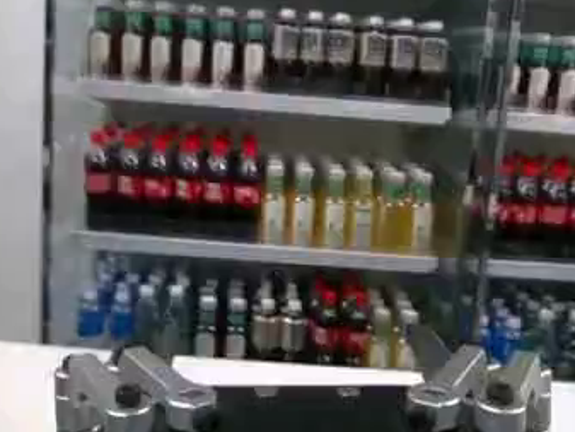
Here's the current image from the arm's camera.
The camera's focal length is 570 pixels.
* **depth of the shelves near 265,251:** 1.4 m.
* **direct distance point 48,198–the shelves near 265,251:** 0.5 m.
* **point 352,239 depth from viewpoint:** 1.4 m.
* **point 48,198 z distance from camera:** 1.2 m.
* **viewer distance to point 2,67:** 1.9 m.
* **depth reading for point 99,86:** 1.3 m.
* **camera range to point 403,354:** 1.4 m.
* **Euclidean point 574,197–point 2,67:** 1.8 m.
